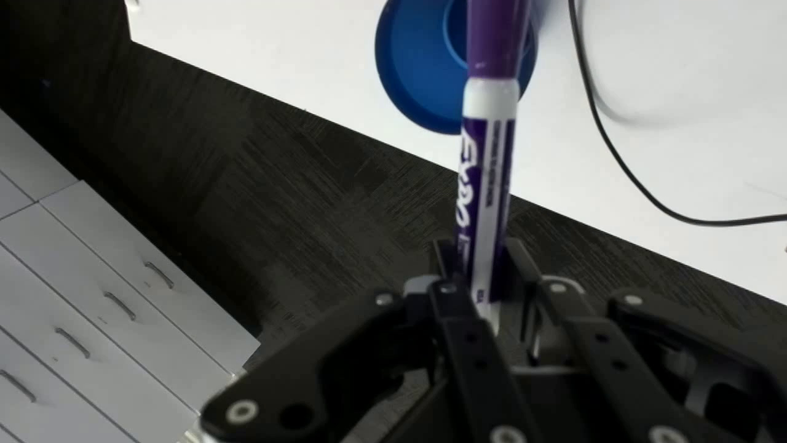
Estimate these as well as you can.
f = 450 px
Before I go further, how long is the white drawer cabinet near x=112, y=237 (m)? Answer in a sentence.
Lengthwise, the white drawer cabinet near x=112, y=237 comes in at around 0.762 metres.

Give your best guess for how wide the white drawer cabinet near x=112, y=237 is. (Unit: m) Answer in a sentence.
The width across the white drawer cabinet near x=112, y=237 works out to 0.130 metres.

